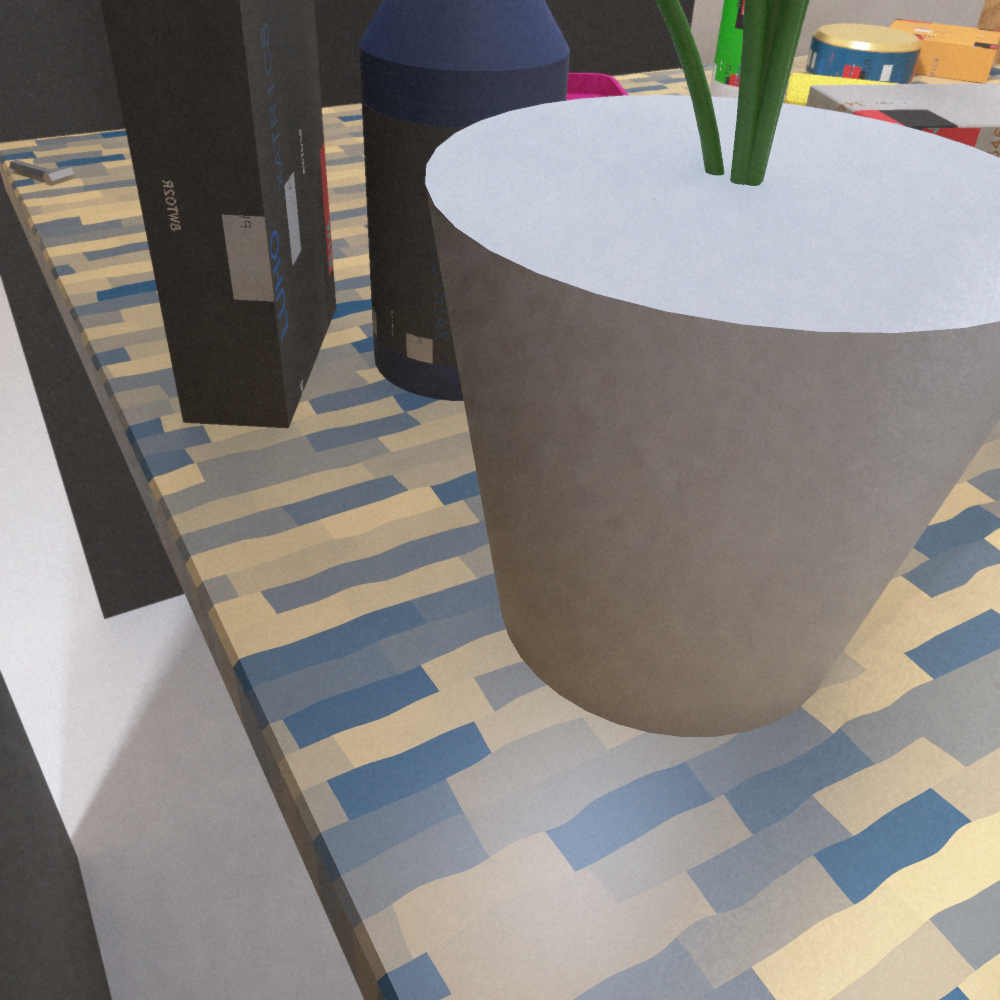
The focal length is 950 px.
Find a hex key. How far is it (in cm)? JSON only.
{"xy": [42, 172], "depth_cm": 51.8}
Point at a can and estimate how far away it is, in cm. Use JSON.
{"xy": [864, 53], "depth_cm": 73.2}
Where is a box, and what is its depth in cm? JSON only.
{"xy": [952, 50], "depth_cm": 78.3}
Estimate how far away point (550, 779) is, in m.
0.223
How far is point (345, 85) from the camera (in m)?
1.006
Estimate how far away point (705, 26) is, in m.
3.738
